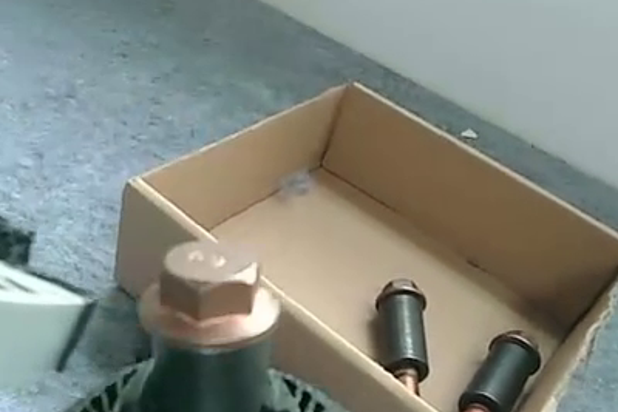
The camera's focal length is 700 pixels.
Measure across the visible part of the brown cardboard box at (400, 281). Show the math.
True size ~ 15.7 cm
Edges: (206, 148), (563, 392)
Apparent size = sqrt((563 - 206)**2 + (392 - 148)**2) = 432 px
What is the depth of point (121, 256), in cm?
26.7
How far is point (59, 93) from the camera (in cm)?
38.0
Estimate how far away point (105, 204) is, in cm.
31.9
